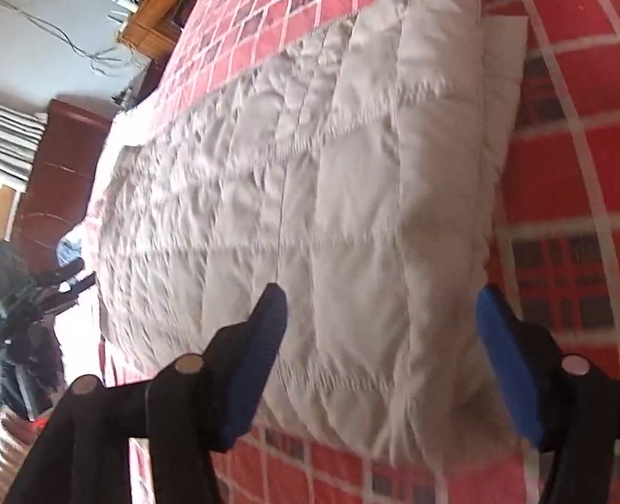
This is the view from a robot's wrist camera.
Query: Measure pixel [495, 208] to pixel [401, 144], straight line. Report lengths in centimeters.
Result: Around 5.3 centimeters.
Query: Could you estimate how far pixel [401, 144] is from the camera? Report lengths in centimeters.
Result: I'd estimate 16.0 centimeters.
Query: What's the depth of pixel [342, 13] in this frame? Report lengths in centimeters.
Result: It's 28.1 centimeters away.
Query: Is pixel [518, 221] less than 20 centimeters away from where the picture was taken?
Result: yes
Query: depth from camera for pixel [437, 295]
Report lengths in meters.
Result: I'd say 0.142 meters.
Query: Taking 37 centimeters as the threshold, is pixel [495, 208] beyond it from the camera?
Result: no
